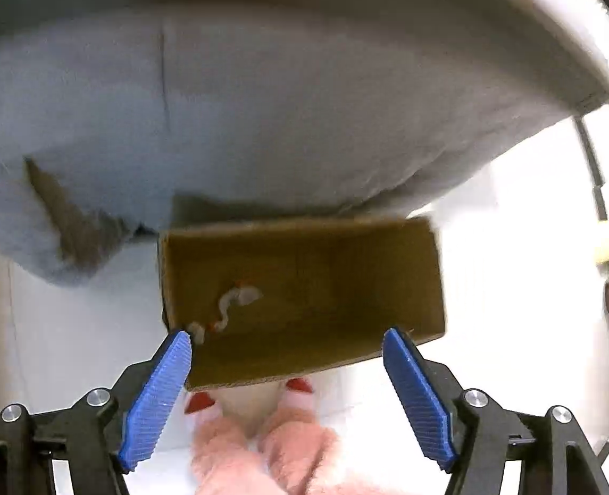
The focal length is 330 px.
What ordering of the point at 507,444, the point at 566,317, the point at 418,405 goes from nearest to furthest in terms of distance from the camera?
the point at 507,444, the point at 418,405, the point at 566,317

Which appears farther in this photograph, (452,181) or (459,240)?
(459,240)

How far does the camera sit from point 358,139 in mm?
278

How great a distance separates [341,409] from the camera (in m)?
0.77

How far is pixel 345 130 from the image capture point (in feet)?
0.85

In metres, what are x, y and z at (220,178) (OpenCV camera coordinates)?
(-0.084, -0.070, 0.319)

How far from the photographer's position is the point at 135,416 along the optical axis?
0.215ft

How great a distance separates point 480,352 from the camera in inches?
38.11

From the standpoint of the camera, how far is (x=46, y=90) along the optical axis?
12.2 cm

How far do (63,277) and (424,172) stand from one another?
0.53m

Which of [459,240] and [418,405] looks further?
[459,240]

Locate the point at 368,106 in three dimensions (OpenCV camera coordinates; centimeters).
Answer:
(4.9, -10.5, 22.4)

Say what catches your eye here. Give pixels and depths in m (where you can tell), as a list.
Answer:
- small white crumpled tissue (197, 330)
- open cardboard box (302, 300): 0.751 m
- grey-blue quilted cover (233, 119): 0.217 m

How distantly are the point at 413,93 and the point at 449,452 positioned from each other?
0.22 m

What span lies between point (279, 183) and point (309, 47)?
0.665ft

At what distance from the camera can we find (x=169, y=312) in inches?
12.83

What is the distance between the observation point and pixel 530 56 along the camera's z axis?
0.15m

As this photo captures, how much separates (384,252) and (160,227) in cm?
39.4
